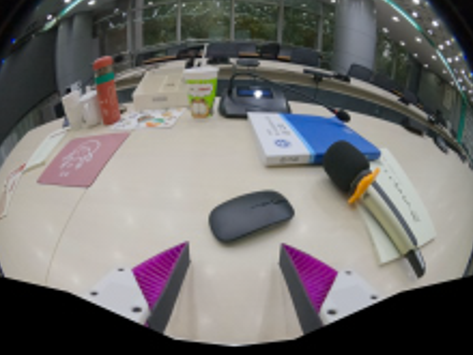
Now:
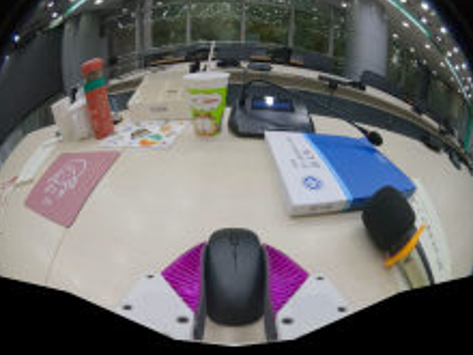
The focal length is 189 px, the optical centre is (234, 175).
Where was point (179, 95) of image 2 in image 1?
[177, 87]
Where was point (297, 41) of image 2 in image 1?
[287, 37]
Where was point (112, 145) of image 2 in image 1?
[121, 128]
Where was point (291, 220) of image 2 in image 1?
[267, 170]
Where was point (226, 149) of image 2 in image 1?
[217, 126]
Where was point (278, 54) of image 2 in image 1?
[266, 50]
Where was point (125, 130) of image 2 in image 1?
[131, 117]
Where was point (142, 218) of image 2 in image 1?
[154, 172]
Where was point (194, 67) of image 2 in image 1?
[189, 64]
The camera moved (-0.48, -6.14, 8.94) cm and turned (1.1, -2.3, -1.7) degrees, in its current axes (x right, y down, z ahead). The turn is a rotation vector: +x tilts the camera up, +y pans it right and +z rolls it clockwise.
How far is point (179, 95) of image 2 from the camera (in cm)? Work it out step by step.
Match in image 1: (177, 87)
Lens distortion: too large to triangulate
Depth ~ 46.7 cm
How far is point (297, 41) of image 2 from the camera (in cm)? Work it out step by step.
Match in image 1: (287, 37)
Lens distortion: too large to triangulate
Depth ~ 392.4 cm
